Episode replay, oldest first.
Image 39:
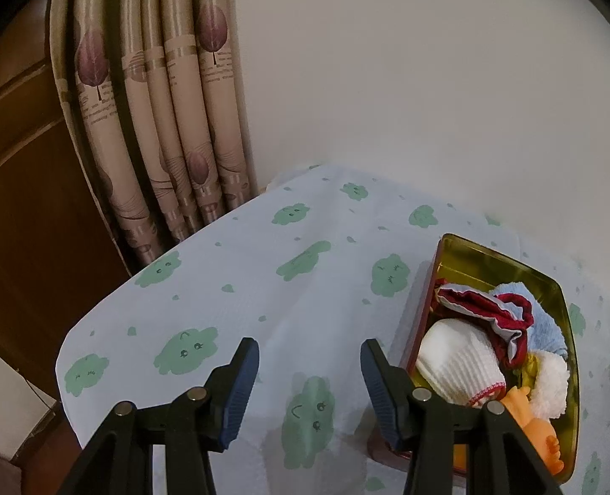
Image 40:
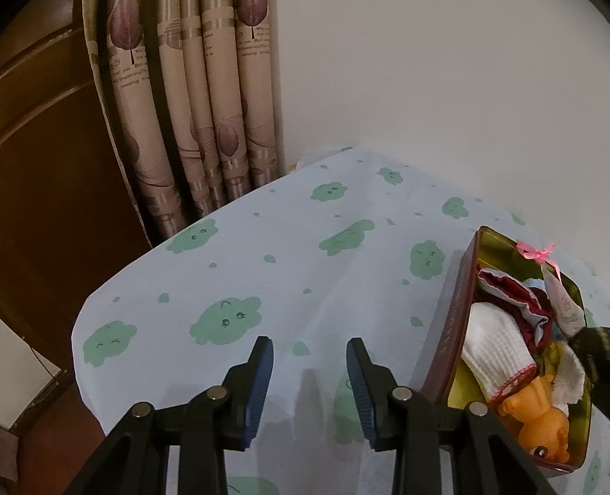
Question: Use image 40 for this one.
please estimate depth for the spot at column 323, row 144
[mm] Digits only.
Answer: 607

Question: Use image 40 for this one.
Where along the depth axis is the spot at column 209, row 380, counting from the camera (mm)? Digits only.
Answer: 162

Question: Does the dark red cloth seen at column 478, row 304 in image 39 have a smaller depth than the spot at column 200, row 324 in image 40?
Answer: Yes.

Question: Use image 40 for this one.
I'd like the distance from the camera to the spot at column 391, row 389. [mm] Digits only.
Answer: 74

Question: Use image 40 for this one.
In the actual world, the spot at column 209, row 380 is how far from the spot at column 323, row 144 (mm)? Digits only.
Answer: 579

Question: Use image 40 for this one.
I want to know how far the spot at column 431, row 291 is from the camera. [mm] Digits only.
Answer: 244

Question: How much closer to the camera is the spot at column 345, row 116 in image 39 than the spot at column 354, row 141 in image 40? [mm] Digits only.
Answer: 77

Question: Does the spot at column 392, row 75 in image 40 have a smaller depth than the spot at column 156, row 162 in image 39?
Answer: Yes.

